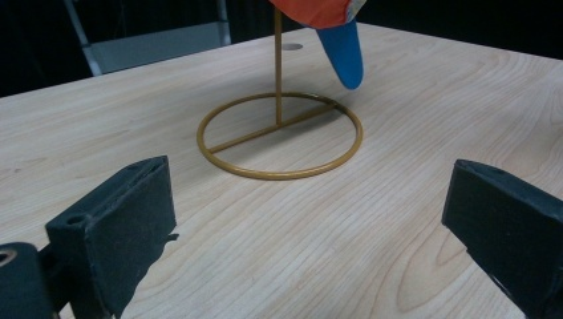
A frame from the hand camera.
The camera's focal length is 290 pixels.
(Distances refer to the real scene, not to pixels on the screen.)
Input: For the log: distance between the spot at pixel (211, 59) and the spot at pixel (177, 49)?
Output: ~140.8 centimetres
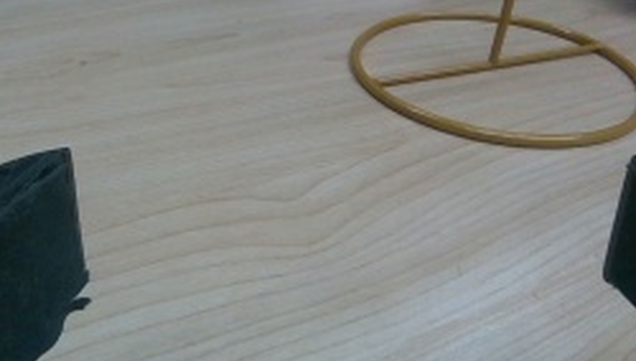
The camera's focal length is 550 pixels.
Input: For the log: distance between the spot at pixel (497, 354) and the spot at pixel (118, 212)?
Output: ~13.8 centimetres
